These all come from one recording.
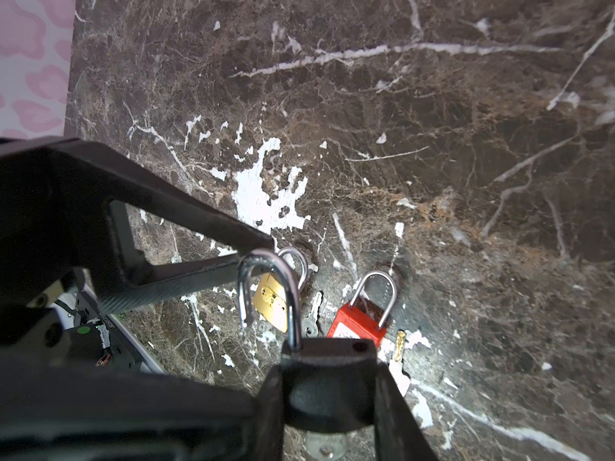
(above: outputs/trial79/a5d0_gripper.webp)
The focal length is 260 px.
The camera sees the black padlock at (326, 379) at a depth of 7.9 cm.
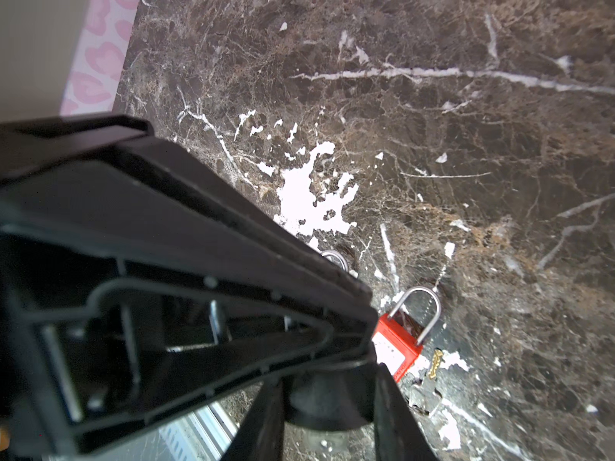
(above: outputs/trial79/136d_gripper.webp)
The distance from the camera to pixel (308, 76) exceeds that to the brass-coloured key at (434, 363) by 7.7 cm.
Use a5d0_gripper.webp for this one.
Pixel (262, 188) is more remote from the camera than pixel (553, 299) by 12.0 cm.
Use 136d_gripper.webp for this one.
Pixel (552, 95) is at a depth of 16.3 cm.
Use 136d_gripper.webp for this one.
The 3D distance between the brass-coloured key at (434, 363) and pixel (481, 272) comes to 7.7 cm.
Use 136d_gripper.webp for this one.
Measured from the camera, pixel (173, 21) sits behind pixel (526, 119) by 25.1 cm.
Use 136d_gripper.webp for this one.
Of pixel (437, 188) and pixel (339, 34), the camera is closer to pixel (437, 188).
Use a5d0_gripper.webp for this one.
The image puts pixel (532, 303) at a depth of 15.5 cm.
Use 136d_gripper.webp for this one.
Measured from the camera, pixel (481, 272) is 18.4 cm away.
